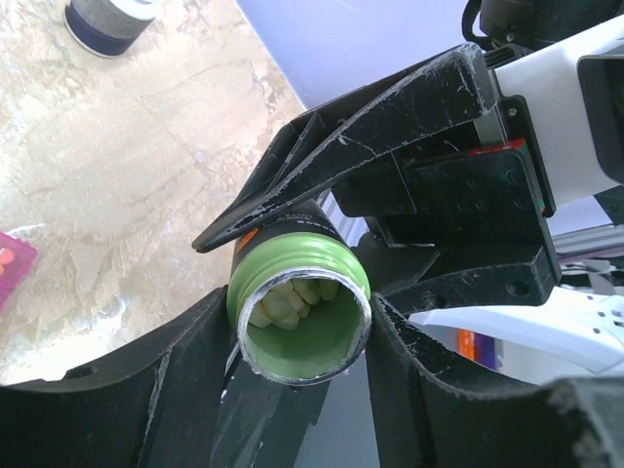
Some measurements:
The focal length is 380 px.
Between the spot at pixel (491, 59) and the spot at pixel (64, 124), which is nearer the lens?
The spot at pixel (491, 59) is closer to the camera.
Between the spot at pixel (28, 123) and the spot at pixel (136, 187), which is nearer the lens?
The spot at pixel (28, 123) is closer to the camera.
Between the spot at pixel (598, 225) and the spot at pixel (536, 250), which is nearer the lens?
The spot at pixel (536, 250) is closer to the camera.
Give me the range from the camera to the spot at pixel (562, 157).
Somewhere near 131 mm.
how far the spot at pixel (136, 187) from the spot at pixel (562, 157)
Estimated: 308 mm.
